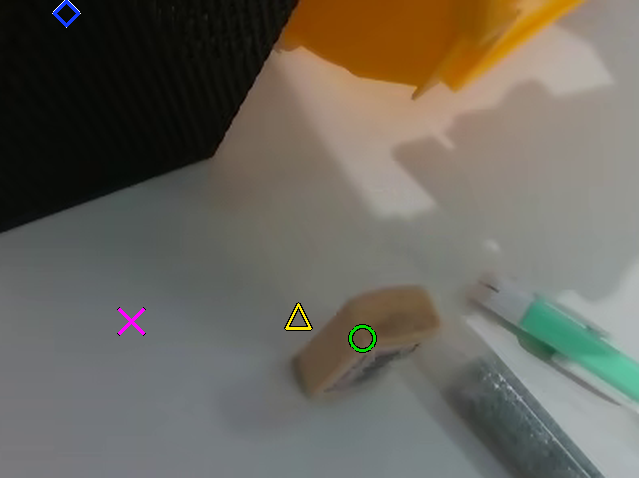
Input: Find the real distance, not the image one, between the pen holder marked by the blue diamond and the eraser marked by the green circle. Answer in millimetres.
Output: Approx. 92 millimetres.
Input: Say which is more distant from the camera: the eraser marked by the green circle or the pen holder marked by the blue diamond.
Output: The eraser.
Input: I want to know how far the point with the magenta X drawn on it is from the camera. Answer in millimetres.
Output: Approx. 224 millimetres.
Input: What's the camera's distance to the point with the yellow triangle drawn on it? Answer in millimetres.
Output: Approx. 244 millimetres.
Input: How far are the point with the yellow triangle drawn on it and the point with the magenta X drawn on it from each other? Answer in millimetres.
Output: Approx. 43 millimetres.
